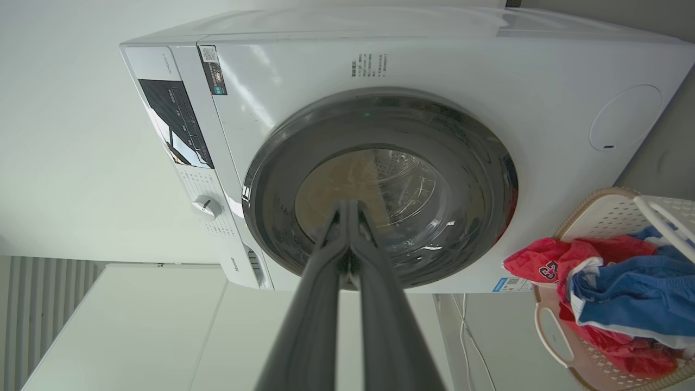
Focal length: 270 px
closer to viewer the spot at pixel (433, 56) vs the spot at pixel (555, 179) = The spot at pixel (433, 56)
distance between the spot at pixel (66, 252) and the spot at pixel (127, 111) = 125.4 centimeters
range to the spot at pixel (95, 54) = 88.6 centimeters
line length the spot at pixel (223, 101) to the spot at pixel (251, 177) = 11.8 centimeters
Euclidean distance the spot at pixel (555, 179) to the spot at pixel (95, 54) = 136.8 centimeters
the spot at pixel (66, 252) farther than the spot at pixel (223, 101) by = 119.8 centimeters
